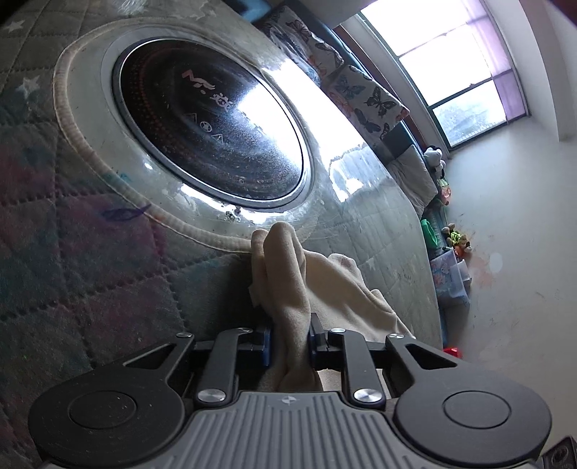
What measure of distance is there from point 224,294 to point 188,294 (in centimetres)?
2.5

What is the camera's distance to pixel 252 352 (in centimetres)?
10.3

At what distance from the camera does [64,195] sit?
0.099 meters

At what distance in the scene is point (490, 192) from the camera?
2143 mm

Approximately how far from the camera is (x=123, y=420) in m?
0.044

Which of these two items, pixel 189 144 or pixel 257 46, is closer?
pixel 189 144

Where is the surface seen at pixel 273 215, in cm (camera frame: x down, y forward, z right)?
(-3.3, 22.6, -1.4)

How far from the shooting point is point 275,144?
0.274 meters

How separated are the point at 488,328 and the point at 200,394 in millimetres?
2307

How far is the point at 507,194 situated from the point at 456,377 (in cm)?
291.8

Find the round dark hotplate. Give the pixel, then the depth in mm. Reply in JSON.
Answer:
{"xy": [209, 133], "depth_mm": 202}

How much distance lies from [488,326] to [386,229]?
6.381 feet

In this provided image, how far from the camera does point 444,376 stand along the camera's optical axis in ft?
0.204

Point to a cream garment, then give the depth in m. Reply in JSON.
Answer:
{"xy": [324, 281], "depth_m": 0.203}

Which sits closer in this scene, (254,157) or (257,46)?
(254,157)

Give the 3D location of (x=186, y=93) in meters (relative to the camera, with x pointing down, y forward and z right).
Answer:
(-0.145, 0.197, -0.094)

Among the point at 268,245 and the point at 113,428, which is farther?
the point at 268,245

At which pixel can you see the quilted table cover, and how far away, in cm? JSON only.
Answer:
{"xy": [72, 252], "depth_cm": 9.6}

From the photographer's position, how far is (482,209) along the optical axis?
214.9cm

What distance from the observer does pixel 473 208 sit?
2236 mm
